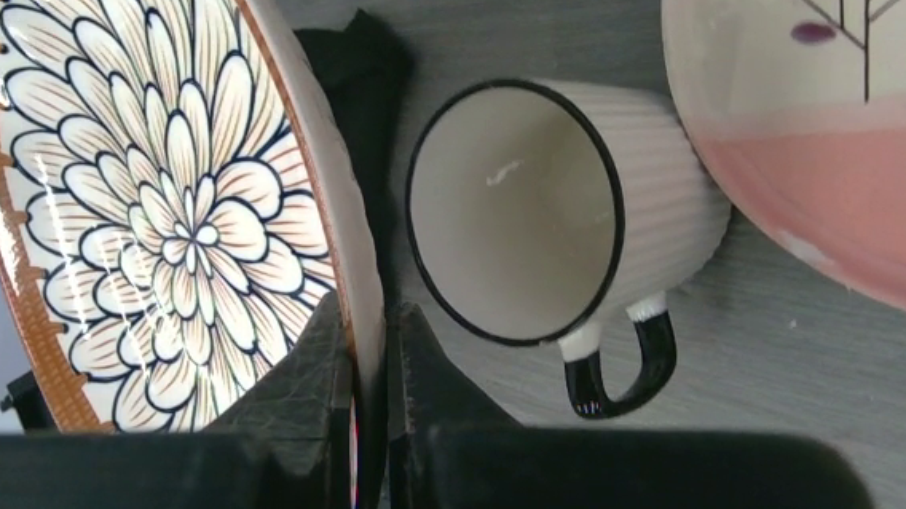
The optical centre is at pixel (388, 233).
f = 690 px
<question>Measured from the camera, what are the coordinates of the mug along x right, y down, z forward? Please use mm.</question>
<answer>(79, -11, 303)</answer>
